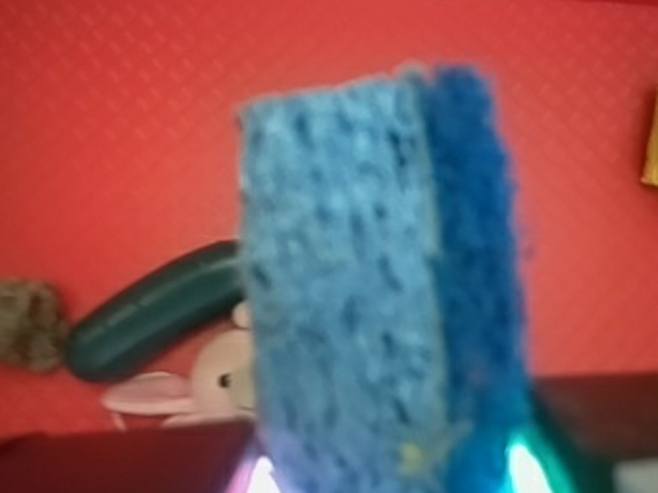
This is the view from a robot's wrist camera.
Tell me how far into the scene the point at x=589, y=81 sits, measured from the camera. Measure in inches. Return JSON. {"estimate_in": 9.8}
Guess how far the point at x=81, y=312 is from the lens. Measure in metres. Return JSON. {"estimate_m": 0.230}
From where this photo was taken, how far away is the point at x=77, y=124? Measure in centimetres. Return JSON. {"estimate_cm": 23.8}
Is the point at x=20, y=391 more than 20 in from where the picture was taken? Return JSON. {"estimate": false}
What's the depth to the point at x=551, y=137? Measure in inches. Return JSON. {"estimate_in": 9.7}
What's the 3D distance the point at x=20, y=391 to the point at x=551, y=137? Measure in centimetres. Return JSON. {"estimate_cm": 21.8}
